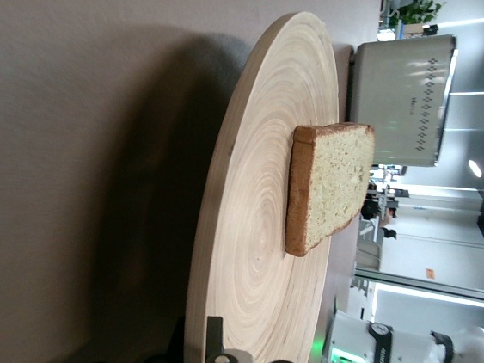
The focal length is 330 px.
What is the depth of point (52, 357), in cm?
11.5
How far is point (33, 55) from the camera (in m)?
0.098
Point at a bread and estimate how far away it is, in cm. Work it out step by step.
Pixel: (330, 184)
Edge pixels: (325, 237), (334, 124)
Apparent size = sqrt((334 - 325)**2 + (237 - 124)**2) = 113 px
Physical size ~ 10.1 cm
Depth = focal length * physical size / apparent size = 330 * 10.1 / 113 = 29.5 cm
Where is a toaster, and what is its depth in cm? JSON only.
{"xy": [403, 98], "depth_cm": 61.1}
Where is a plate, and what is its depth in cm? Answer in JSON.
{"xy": [261, 242], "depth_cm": 23.7}
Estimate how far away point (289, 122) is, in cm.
23.8
